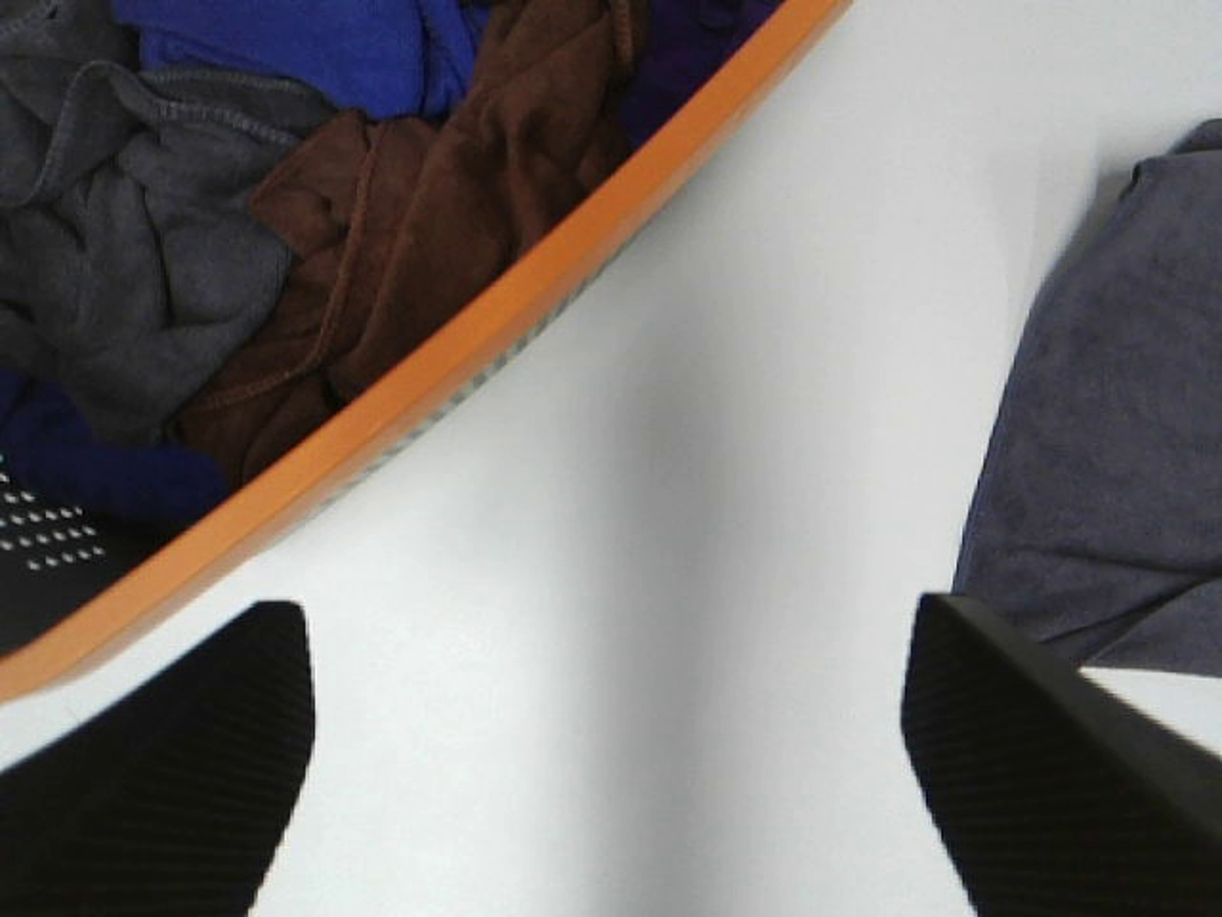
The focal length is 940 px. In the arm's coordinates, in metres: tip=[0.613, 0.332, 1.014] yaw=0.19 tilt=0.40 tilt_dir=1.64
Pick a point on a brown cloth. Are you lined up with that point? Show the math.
Brown cloth: pixel (401, 214)
Spot straight below the gripper: (559, 513)
Gap right in the picture ~ -0.058 m
Gap up in the picture ~ 0.108 m
Picture right, in the arm's axes = (cos(yaw), sin(yaw)) = (cos(0.19), sin(0.19)) = (0.982, 0.189)
Picture up, in the arm's axes = (-sin(yaw), cos(yaw)) = (-0.189, 0.982)
Move = gap right * picture right + gap up * picture up = -0.058 * (0.982, 0.189) + 0.108 * (-0.189, 0.982) = (-0.077, 0.095) m
New position = tip + move = (0.613, 0.332) + (-0.077, 0.095) = (0.536, 0.427) m
Length of the move = sqrt((-0.077)**2 + 0.095**2) = 0.122 m
Lined up (within 0.02 m)? 0.122 >= 0.02, so no
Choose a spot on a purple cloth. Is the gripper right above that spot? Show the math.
Purple cloth: pixel (694, 33)
Spot straight below the gripper: (559, 513)
Gap right in the picture ~ 0.051 m
Gap up in the picture ~ 0.199 m
Picture right, in the arm's axes = (cos(yaw), sin(yaw)) = (cos(0.19), sin(0.19)) = (0.982, 0.189)
Picture up, in the arm's axes = (-sin(yaw), cos(yaw)) = (-0.189, 0.982)
Move = gap right * picture right + gap up * picture up = 0.051 * (0.982, 0.189) + 0.199 * (-0.189, 0.982) = (0.012, 0.205) m
New position = tip + move = (0.613, 0.332) + (0.012, 0.205) = (0.625, 0.537) m
Length of the move = sqrt(0.012**2 + 0.205**2) = 0.205 m
Lined up (within 0.02 m)? 0.205 >= 0.02, so no
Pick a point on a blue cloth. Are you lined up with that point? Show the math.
Blue cloth: pixel (392, 58)
Spot straight below the gripper: (559, 513)
Gap right in the picture ~ -0.063 m
Gap up in the picture ~ 0.168 m
Picture right, in the arm's axes = (cos(yaw), sin(yaw)) = (cos(0.19), sin(0.19)) = (0.982, 0.189)
Picture up, in the arm's axes = (-sin(yaw), cos(yaw)) = (-0.189, 0.982)
Move = gap right * picture right + gap up * picture up = -0.063 * (0.982, 0.189) + 0.168 * (-0.189, 0.982) = (-0.094, 0.153) m
New position = tip + move = (0.613, 0.332) + (-0.094, 0.153) = (0.519, 0.485) m
Length of the move = sqrt((-0.094)**2 + 0.153**2) = 0.180 m
Lined up (within 0.02 m)? 0.180 >= 0.02, so no
